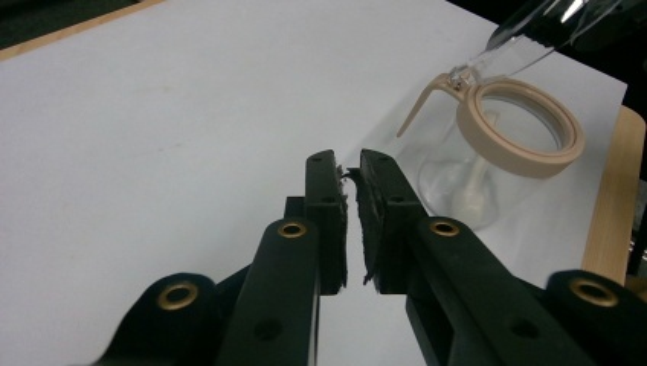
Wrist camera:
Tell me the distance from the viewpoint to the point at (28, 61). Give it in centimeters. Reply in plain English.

The z-distance from the camera to the point at (28, 61) is 29.7 cm.

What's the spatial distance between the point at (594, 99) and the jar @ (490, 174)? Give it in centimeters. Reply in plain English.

The estimated distance from the jar @ (490, 174) to the point at (594, 99) is 31.9 cm.

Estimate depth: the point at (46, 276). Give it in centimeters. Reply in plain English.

The point at (46, 276) appears at a camera distance of 19.9 cm.

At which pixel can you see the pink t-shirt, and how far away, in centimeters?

This image doesn't seem to have a pink t-shirt in it.

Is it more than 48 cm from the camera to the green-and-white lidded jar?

This photo doesn't show any green-and-white lidded jar.

